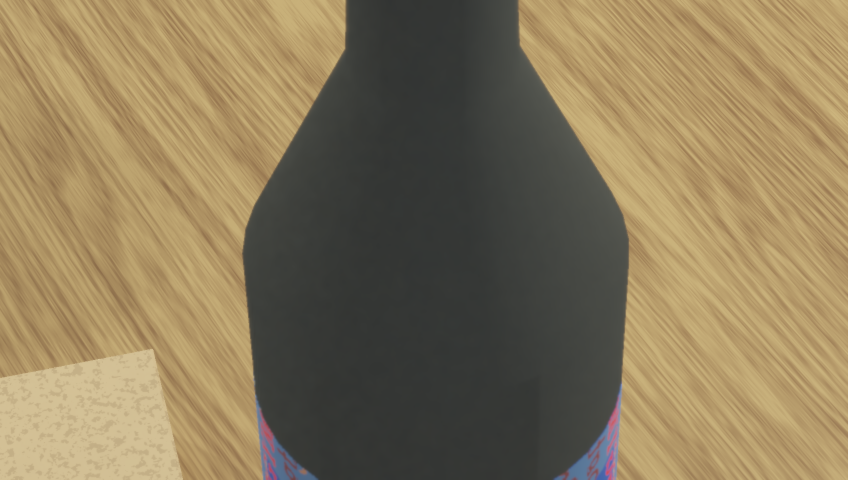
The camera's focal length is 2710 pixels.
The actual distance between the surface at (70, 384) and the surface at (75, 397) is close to 0.005 meters.
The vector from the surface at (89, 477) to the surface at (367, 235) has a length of 0.212 meters.
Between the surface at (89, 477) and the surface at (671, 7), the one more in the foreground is the surface at (89, 477).
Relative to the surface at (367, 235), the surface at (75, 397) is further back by 0.207 meters.
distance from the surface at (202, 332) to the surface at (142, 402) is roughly 0.064 meters
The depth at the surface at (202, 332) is 0.763 meters.
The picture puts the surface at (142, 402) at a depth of 0.702 meters.
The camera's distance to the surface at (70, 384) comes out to 0.706 meters.
